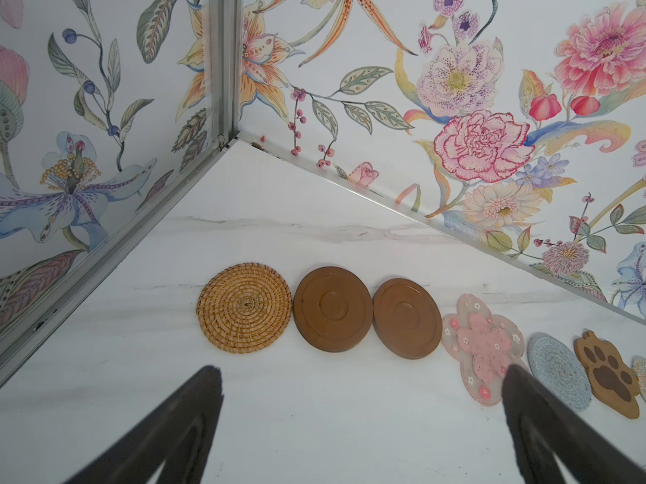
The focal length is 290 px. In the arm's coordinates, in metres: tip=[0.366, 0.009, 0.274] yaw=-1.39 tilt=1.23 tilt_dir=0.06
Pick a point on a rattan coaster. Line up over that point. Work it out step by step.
Rattan coaster: pixel (244, 305)
Going straight down, the gripper lands at: (269, 467)
Error right in the picture ≈ -0.060 m
Error up in the picture ≈ 0.144 m
Picture right, in the arm's axes = (cos(yaw), sin(yaw)) = (cos(-1.39), sin(-1.39)) = (0.180, -0.984)
Picture up, in the arm's axes = (-sin(yaw), cos(yaw)) = (0.984, 0.180)
Move = error right × picture right + error up × picture up = -0.060 × (0.180, -0.984) + 0.144 × (0.984, 0.180) = (0.131, 0.085) m
New position = tip + move = (0.366, 0.009) + (0.131, 0.085) = (0.497, 0.094) m
Distance to move = √(0.131² + 0.085²) = 0.156 m
Lined up before the move (within 0.02 m)? 0.156 ≥ 0.02, so no
